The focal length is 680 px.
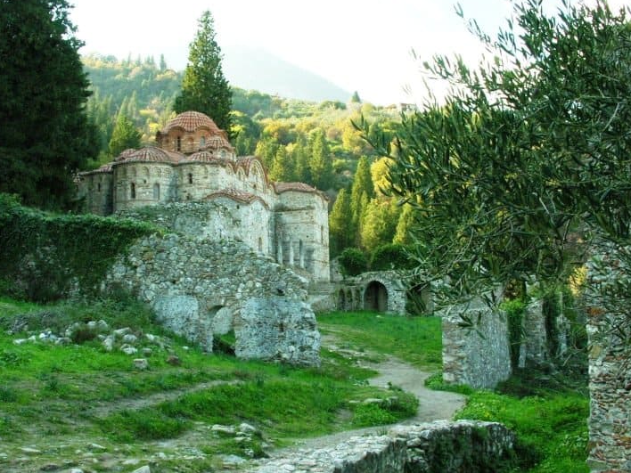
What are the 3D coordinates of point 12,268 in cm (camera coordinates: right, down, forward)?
(-680, 72, 1512)

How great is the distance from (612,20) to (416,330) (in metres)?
21.9

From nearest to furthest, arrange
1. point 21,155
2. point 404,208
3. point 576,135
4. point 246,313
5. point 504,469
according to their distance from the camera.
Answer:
point 576,135, point 504,469, point 246,313, point 21,155, point 404,208

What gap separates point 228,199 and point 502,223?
2513 centimetres

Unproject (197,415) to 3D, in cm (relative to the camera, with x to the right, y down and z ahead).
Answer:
(-158, 240, 904)

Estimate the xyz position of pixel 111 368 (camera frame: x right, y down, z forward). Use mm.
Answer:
(-3054, 1977, 10092)

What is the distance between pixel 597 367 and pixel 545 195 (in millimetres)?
2922

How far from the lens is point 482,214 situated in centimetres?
522

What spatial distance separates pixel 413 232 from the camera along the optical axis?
234 inches

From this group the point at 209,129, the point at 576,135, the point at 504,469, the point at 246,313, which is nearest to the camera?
the point at 576,135

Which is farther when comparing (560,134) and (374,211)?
(374,211)

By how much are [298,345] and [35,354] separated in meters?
6.15

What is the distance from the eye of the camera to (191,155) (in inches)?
1228

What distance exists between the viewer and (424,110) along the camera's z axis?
5.94 m

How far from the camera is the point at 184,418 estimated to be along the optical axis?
8.79 m

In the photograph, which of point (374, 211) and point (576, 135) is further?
point (374, 211)

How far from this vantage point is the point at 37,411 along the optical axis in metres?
7.58

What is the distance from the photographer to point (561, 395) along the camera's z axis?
54.3ft

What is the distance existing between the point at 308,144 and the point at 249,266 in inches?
2475

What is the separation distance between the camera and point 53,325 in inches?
458

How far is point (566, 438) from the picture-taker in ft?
34.4

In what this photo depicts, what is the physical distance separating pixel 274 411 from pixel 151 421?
105 inches
